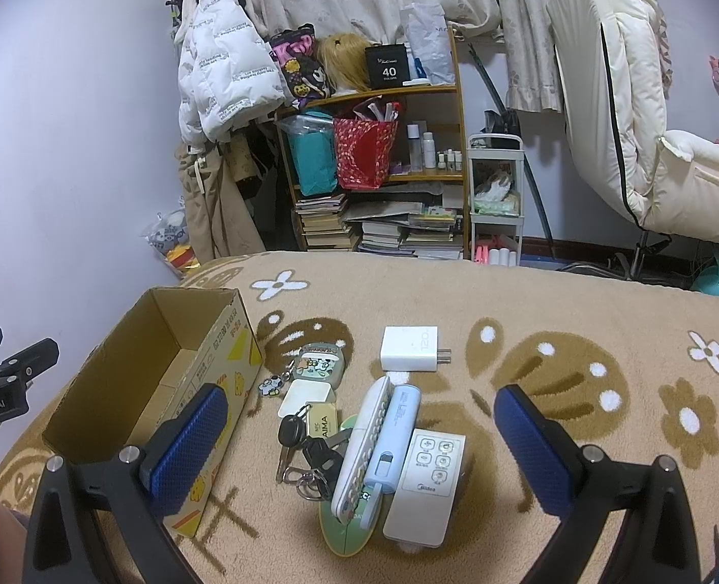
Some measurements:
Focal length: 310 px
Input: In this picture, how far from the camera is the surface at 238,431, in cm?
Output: roughly 29.8 centimeters
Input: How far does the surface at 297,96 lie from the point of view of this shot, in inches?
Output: roughly 38.4 inches
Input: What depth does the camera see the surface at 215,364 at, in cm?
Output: roughly 27.3 centimeters
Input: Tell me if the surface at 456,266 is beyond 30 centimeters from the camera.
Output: yep
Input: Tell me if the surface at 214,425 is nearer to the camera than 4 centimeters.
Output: nope
